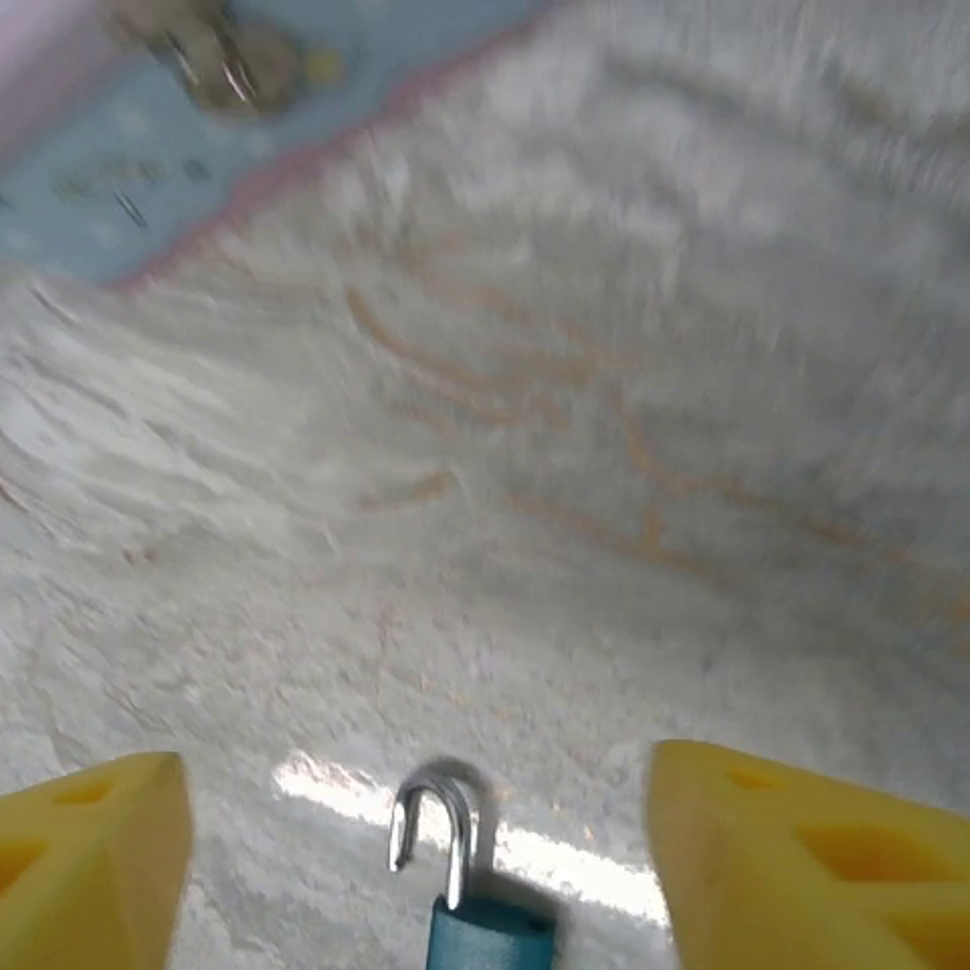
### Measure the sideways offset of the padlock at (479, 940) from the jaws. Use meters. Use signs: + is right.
+0.013

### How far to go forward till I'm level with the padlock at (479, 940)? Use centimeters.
3.0

